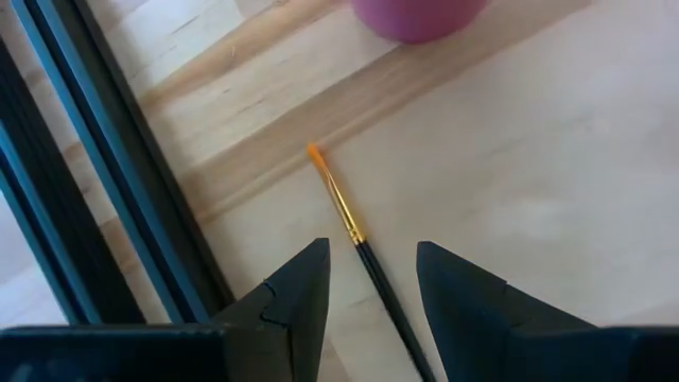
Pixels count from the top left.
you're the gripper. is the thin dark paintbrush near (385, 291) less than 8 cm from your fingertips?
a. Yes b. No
a

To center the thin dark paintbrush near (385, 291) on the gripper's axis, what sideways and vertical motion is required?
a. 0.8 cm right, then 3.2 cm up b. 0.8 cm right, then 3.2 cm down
b

